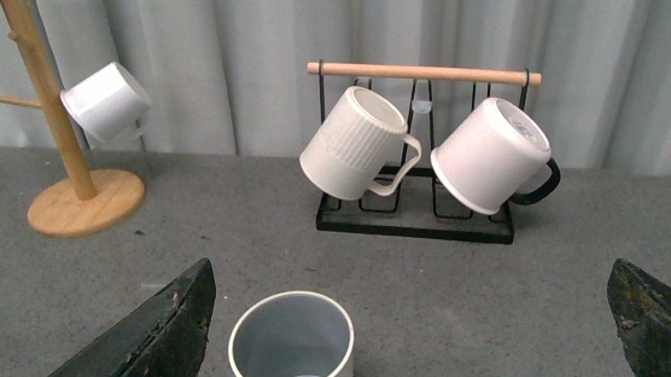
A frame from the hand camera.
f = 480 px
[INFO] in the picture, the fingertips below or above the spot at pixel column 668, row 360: above
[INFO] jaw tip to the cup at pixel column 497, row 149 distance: 37.4 centimetres
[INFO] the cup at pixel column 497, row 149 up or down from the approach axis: down
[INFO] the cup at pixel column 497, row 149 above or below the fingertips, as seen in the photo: above
